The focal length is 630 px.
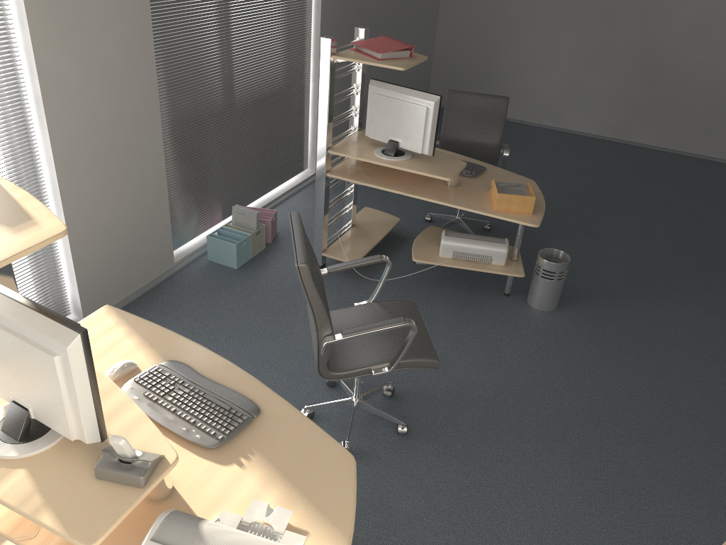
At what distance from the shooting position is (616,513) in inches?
111

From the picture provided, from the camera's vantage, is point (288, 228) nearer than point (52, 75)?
No

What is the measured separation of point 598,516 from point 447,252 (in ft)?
6.09

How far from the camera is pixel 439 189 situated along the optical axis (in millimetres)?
3995

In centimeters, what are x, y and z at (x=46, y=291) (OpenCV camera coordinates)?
(-173, 10, 343)

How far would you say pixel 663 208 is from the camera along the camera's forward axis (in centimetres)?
587

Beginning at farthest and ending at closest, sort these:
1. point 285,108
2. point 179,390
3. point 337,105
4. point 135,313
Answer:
point 337,105
point 285,108
point 135,313
point 179,390

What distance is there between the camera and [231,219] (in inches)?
194

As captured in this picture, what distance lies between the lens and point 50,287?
3457 millimetres

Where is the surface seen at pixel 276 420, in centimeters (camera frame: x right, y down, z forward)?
(-29, 50, 214)

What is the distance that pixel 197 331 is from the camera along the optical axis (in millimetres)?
3741

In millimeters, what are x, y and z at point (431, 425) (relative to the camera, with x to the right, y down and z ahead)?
(349, 779, 3204)

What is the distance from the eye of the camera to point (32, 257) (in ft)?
10.8

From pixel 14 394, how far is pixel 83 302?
1.96 m

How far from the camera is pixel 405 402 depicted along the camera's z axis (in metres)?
3.34

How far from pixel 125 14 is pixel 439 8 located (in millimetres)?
5314

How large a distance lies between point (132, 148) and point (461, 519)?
2676 mm

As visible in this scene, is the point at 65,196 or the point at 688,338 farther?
the point at 688,338

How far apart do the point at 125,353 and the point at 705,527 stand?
2.58 metres

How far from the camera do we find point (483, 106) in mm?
4897

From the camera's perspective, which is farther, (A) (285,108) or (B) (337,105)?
(B) (337,105)

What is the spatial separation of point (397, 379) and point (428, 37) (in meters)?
5.50

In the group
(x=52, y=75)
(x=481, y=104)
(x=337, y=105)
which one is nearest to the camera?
(x=52, y=75)
